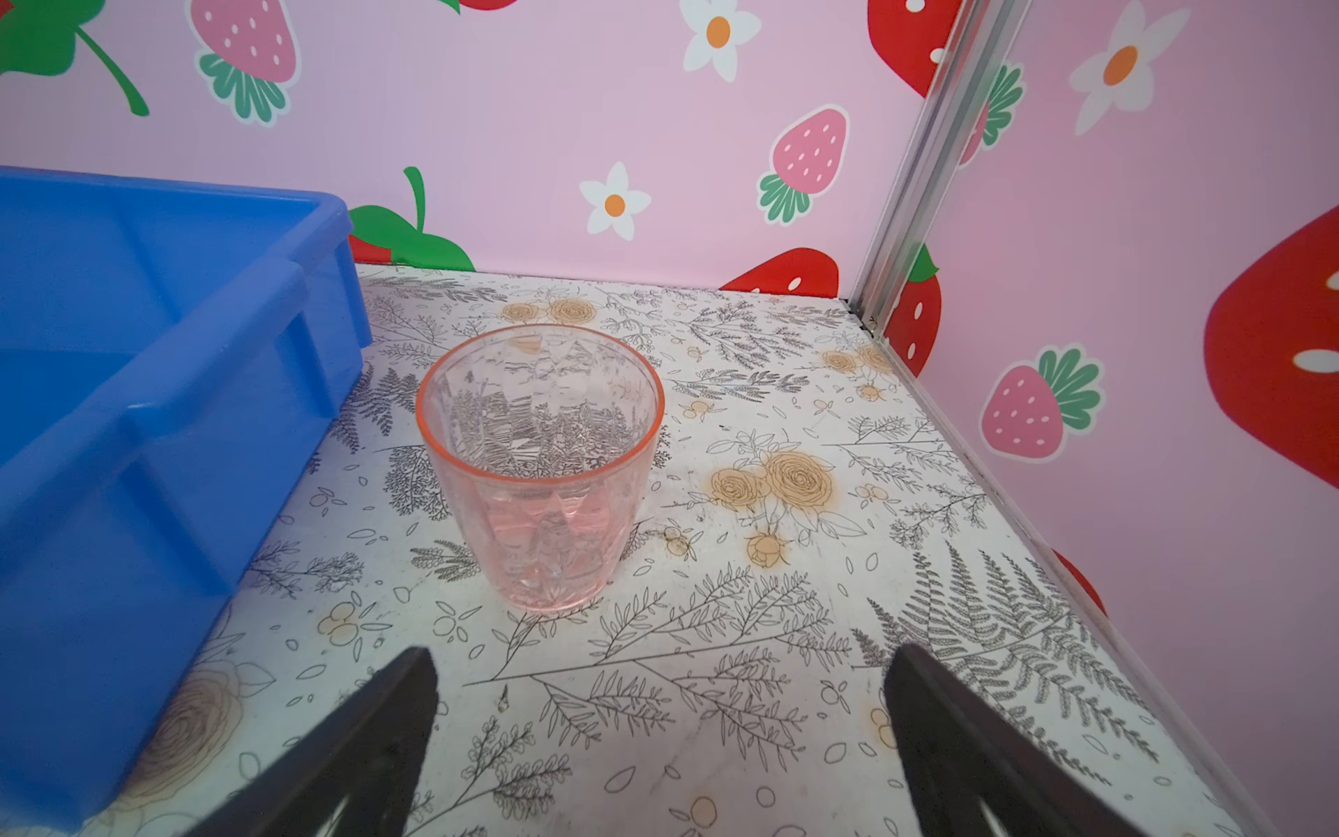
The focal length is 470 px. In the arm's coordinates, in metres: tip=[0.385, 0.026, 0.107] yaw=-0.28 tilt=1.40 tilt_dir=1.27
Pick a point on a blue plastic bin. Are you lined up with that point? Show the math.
Blue plastic bin: at (141, 515)
Spot straight below the gripper: (621, 829)
Offset right in the picture ≈ -0.148 m
Offset up in the picture ≈ 0.049 m
Picture right, in the arm's axes = (cos(yaw), sin(yaw)) = (cos(-0.28), sin(-0.28)) = (0.961, -0.276)
Picture up, in the arm's axes = (-sin(yaw), cos(yaw)) = (0.276, 0.961)
Move = offset right · picture right + offset up · picture up = -0.148 · (0.961, -0.276) + 0.049 · (0.276, 0.961) = (-0.129, 0.088) m
Goal = tip + move = (0.385, 0.026) + (-0.129, 0.088) = (0.256, 0.114) m
Distance to move = √((-0.129)² + 0.088²) = 0.156 m
Lined up (within 0.02 m)? 0.156 ≥ 0.02, so no
